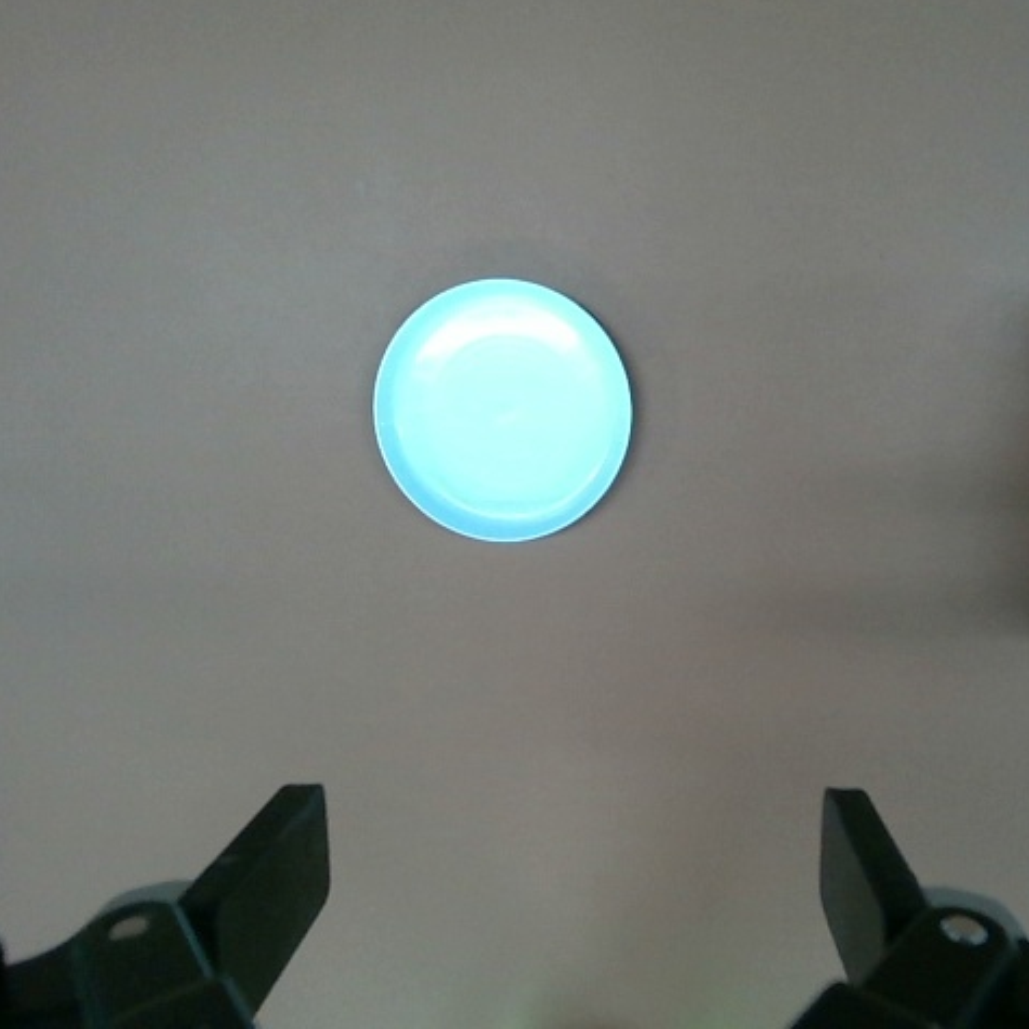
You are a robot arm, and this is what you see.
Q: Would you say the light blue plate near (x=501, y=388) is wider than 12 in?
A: No
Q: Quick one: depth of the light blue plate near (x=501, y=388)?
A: 604 mm from the camera.
